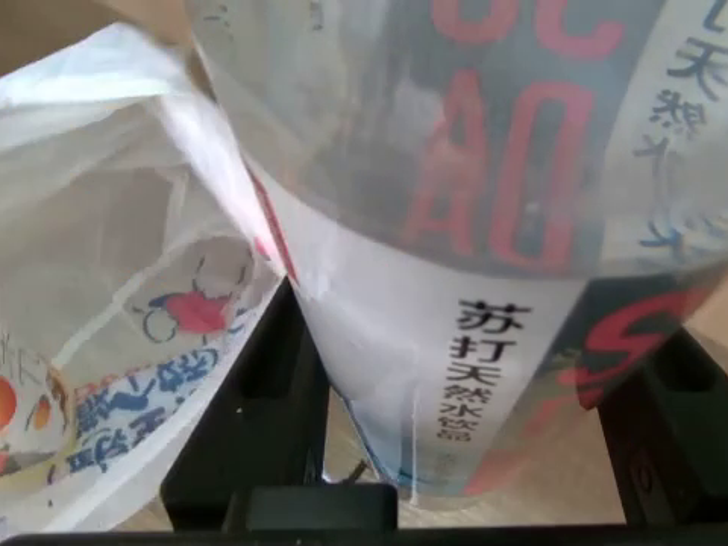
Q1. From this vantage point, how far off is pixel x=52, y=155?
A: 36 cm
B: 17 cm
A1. A

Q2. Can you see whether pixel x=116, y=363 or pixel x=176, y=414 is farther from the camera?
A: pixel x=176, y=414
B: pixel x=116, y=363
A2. B

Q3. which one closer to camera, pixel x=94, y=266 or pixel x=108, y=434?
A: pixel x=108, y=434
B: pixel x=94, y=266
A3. A

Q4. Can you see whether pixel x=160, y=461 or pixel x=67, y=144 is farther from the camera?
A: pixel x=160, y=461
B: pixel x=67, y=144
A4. B

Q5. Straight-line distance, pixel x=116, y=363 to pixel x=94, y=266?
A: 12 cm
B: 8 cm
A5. B

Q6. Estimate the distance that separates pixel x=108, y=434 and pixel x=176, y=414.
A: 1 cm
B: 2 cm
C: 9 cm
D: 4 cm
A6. C

